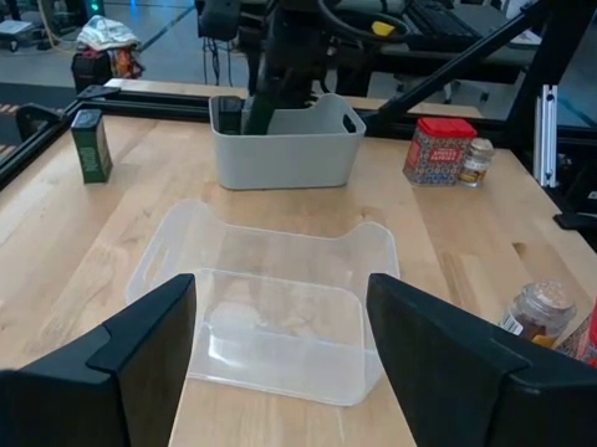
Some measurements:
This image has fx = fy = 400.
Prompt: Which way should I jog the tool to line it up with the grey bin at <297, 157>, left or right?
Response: Hmm, right.

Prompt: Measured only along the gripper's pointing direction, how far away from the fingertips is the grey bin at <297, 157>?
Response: The grey bin at <297, 157> is 408 millimeters ahead.

